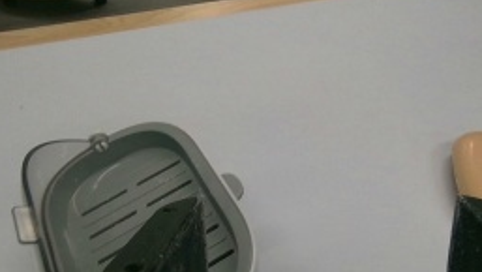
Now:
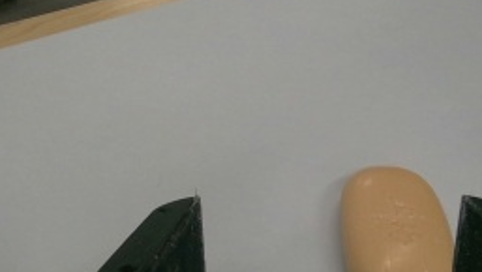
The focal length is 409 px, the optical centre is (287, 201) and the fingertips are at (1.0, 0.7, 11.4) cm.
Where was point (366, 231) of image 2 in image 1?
[477, 172]
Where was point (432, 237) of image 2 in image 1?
out of view
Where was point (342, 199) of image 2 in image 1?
[452, 154]
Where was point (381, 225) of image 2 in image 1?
out of view
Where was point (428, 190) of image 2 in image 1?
out of view
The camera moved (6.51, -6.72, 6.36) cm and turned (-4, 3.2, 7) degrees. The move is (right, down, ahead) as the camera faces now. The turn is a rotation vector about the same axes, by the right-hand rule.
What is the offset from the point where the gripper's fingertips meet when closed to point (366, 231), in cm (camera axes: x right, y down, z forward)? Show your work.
Match in image 1: (477, 172)
Lens distortion: small
With the camera's turn undone = (477, 172) rotated by (4, -3.2, -7) degrees = (445, 123)
Parallax in y = 123 - 231 = -108 px
Pixels from centre = 123 - 201 = -78 px
Depth = (focal length · move down - pixels from centre · move ahead) / parallax = (409 · (-6.72) - (-78) · 6.36) / (-108) = (-2748.48 - (-496.08)) / (-108) = -2252.4 / (-108) = 20.9 cm
Right of the camera = (x - centre x) · depth / focal length = (366 - 287) · 20.9 / 409 = 4.0 cm
Down from the camera = (y - centre y) · depth / focal length = (231 - 201) · 20.9 / 409 = 1.5 cm
From the fingertips = (right, down, depth) - fingertips = (4.0, 1.5, 20.9) - (1.0, 0.7, 11.4) = (3.0, 0.8, 9.5) cm
Between the fingers? no
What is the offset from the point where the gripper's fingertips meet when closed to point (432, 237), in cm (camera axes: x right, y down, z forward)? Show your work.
Match in image 1: out of view, so can't triangulate
Depth ≈ 20.4 cm
Right of the camera = (x - centre x) · depth / focal length = (432 - 287) · 20.4 / 409 = 7.2 cm
Down from the camera = (y - centre y) · depth / focal length = (237 - 201) · 20.4 / 409 = 1.8 cm
From the fingertips = (right, down, depth) - fingertips = (7.2, 1.8, 20.4) - (1.0, 0.7, 11.4) = (6.2, 1.1, 9.0) cm
Between the fingers? no
